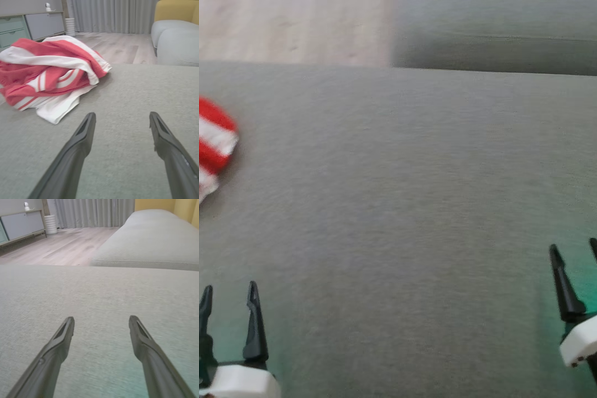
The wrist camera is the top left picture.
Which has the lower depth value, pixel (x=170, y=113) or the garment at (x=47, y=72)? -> pixel (x=170, y=113)
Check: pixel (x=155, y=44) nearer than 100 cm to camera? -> no
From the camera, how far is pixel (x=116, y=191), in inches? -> 5.1 in
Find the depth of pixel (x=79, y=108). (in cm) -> 24.1 cm
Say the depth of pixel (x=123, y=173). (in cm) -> 14.2 cm
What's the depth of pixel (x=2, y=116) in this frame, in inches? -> 10.3 in
